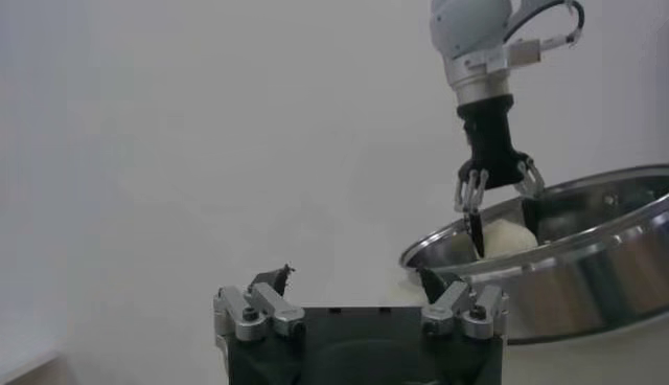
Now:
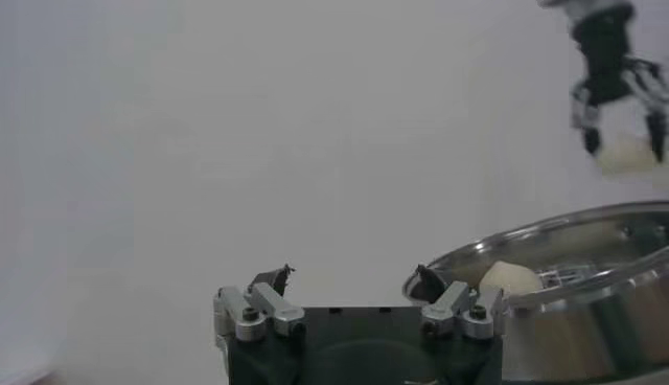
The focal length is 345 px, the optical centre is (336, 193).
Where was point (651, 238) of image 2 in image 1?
[638, 202]
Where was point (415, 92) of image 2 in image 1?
[407, 70]
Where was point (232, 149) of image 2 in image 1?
[226, 131]
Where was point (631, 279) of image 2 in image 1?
[617, 236]
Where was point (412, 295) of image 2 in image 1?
[409, 264]
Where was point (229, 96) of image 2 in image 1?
[220, 79]
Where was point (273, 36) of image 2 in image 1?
[263, 16]
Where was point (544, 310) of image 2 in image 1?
[534, 268]
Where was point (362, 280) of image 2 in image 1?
[358, 259]
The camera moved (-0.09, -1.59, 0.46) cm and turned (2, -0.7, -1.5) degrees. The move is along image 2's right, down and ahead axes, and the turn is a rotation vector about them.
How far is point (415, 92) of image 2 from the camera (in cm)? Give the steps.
Same point in image 1: (407, 70)
Lens distortion: small
Corrected for the turn = (407, 70) rotated by (-2, 0.7, 1.5) degrees = (414, 85)
Shift in y = 85 - 92 = -7 px, too small to triangulate
Depth by eye ~ 69.3 cm
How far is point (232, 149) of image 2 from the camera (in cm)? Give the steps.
Same point in image 1: (226, 131)
Lens distortion: small
Corrected for the turn = (226, 131) rotated by (-2, 0.7, 1.5) degrees = (233, 141)
Shift in y = 141 - 149 = -8 px, too small to triangulate
Depth by eye ~ 67.2 cm
